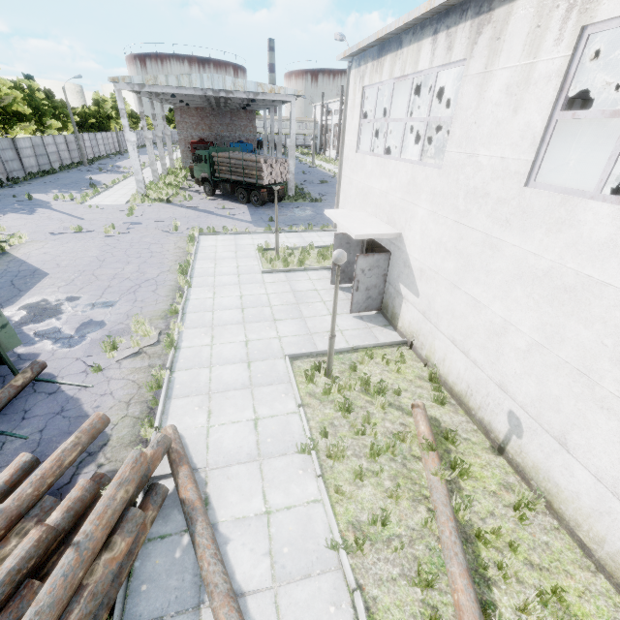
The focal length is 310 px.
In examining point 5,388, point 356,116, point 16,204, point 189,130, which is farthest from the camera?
point 189,130

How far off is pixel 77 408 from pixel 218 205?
69.0 ft

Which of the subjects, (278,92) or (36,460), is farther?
(278,92)

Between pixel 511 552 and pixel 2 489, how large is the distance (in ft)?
26.2

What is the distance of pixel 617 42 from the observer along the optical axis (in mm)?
11125

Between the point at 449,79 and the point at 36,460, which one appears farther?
the point at 449,79

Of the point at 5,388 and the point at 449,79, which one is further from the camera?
the point at 449,79

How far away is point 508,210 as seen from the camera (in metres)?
5.70

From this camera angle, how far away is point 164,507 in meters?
5.25

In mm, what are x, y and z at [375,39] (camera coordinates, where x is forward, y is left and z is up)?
(9023, -1903, 7881)

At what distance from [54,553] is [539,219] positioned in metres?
8.90

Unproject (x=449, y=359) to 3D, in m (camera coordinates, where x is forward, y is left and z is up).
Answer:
(7.69, -3.45, -1.24)

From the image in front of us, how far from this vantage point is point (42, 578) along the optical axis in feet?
13.4

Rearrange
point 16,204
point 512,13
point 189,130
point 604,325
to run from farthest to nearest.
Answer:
point 189,130 → point 16,204 → point 512,13 → point 604,325

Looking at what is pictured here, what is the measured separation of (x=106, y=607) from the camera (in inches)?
156

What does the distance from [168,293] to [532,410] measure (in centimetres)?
1158

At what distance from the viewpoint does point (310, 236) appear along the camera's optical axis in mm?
18766

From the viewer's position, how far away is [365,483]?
18.8 ft

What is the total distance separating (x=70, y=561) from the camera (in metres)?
3.76

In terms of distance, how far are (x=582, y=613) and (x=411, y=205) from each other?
8.43 meters

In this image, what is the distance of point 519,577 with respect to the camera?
14.9 feet

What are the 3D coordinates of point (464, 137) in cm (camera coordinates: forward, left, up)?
(657, -327, 366)

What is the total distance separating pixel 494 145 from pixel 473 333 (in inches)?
148
